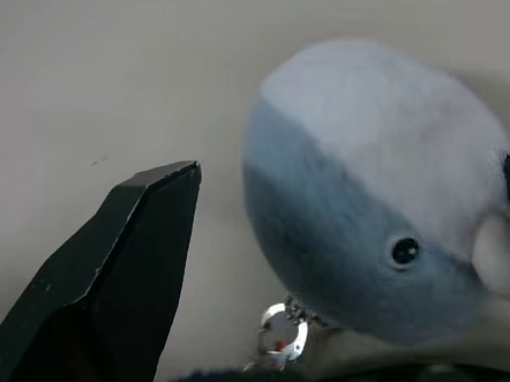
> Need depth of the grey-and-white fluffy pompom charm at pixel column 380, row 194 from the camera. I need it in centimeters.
9 cm
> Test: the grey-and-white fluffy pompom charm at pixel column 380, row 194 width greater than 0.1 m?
no
